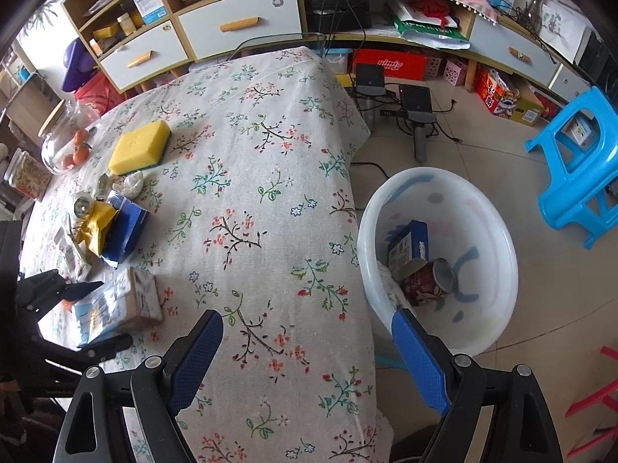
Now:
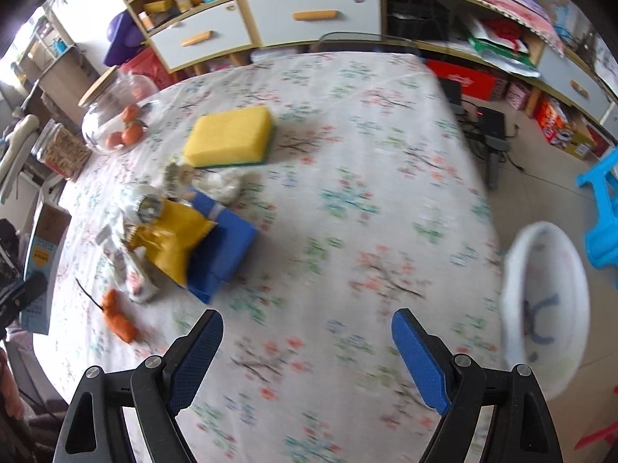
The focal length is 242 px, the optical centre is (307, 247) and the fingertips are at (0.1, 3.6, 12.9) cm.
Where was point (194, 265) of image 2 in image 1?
[108, 243]
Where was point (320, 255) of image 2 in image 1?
[187, 224]
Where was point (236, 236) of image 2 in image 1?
[132, 219]
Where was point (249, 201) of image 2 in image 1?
[148, 193]
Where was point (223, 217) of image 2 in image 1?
[125, 206]
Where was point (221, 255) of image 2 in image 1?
[125, 234]
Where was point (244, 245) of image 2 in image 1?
[136, 224]
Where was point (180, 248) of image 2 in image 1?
[99, 232]
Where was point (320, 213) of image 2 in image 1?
[191, 193]
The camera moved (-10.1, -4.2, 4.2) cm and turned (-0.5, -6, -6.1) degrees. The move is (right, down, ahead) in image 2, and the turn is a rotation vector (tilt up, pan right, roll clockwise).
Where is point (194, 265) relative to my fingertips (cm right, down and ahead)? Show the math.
Match in image 1: (108, 243)
Lens distortion: too large to triangulate
Estimated depth: about 17.2 cm
Right of the camera: about -8.8 cm
Down from the camera: about 1.3 cm
Offset = (right, down, depth) - fingertips = (-8.8, 1.3, 17.2) - (0.1, 3.6, 12.9) = (-8.9, -2.3, 4.3) cm
Between the fingers? no
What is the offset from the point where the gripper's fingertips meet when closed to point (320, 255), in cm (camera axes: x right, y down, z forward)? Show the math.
Match in image 1: (187, 224)
Lens distortion: too large to triangulate
Estimated depth: about 18.2 cm
Right of the camera = (x - centre x) * depth / focal length = (320 - 307) * 18.2 / 242 = 1.0 cm
Down from the camera = (y - centre y) * depth / focal length = (255 - 247) * 18.2 / 242 = 0.6 cm
Offset = (right, down, depth) - fingertips = (1.0, 0.6, 18.2) - (0.1, 3.6, 12.9) = (0.9, -3.0, 5.3) cm
Between the fingers? no
